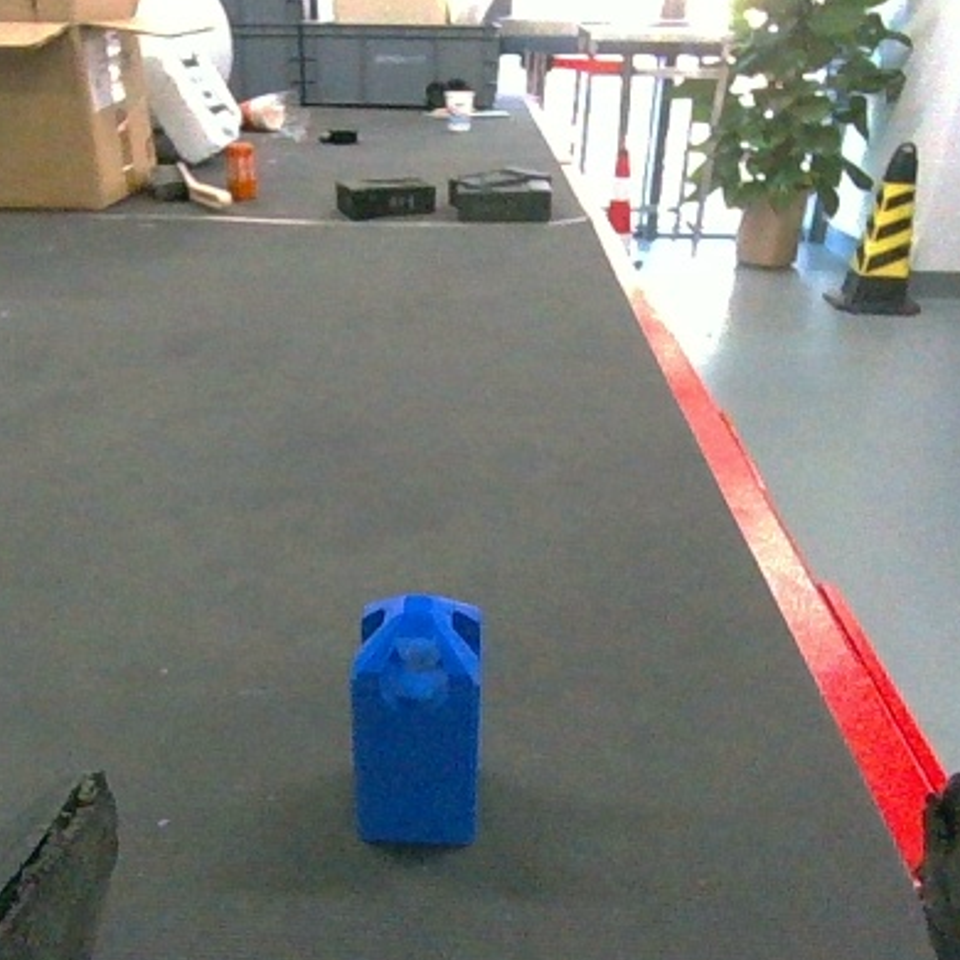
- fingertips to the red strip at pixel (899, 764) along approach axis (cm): 26
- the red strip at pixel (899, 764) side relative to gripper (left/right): right
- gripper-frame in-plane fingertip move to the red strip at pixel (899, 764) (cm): right by 19, down by 21
